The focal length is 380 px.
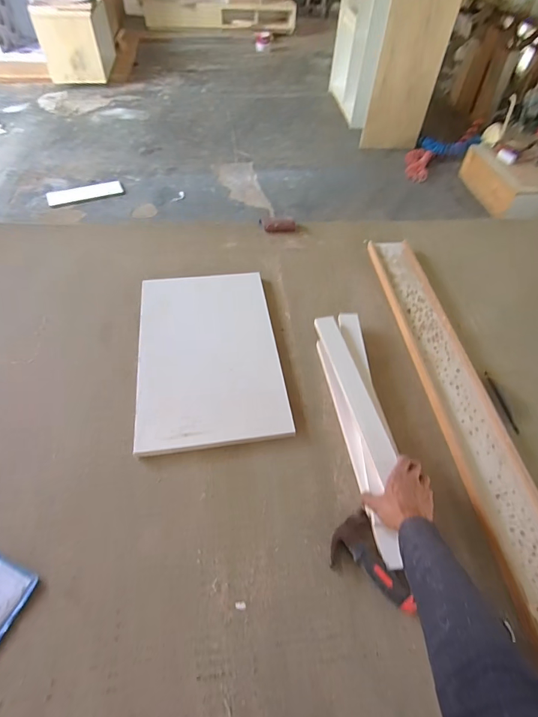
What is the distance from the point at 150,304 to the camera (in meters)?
0.94

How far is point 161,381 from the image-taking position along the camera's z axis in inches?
31.81

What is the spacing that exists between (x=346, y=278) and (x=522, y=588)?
2.506 feet

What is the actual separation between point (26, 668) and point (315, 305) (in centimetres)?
85.9

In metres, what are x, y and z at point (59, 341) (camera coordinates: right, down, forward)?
(-0.479, -0.040, 0.880)

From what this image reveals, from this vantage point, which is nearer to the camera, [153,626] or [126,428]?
[153,626]

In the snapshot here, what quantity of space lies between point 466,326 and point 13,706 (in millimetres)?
1104

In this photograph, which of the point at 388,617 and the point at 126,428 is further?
the point at 126,428

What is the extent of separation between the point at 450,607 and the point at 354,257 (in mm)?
885

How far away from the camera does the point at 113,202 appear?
238.0cm

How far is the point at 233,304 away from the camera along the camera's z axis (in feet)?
3.15

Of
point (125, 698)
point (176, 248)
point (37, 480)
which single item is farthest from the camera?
point (176, 248)

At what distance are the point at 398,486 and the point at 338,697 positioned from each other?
295mm

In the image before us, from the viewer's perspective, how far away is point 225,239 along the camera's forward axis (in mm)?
1117

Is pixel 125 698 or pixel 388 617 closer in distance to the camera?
pixel 125 698

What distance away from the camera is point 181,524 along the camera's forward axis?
650mm

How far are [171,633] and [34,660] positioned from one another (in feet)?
0.61

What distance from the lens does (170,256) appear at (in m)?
1.06

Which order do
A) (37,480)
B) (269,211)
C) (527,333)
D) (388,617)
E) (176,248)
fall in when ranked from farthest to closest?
1. (269,211)
2. (176,248)
3. (527,333)
4. (37,480)
5. (388,617)

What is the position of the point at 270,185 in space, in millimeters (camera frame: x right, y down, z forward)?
(12, -1190, 2644)

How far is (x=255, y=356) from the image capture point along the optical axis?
2.832 ft

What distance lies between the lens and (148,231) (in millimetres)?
1146

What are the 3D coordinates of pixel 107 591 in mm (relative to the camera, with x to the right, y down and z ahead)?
(-247, 355, 587)
